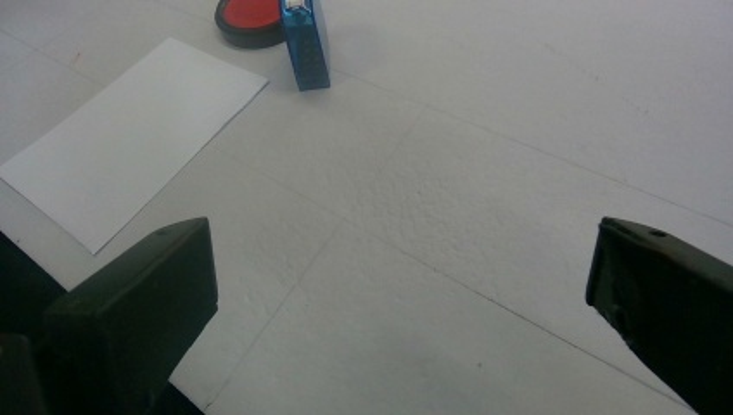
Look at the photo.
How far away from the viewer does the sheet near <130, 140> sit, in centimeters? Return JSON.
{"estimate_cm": 24.3}
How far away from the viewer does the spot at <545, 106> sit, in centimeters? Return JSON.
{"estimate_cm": 22.5}
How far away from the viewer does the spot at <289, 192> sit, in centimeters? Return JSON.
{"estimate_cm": 21.2}
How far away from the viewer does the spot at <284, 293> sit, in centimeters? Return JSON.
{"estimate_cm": 18.4}
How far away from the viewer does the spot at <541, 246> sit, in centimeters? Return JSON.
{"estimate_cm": 18.3}
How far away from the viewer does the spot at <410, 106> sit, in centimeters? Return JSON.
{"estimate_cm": 23.5}
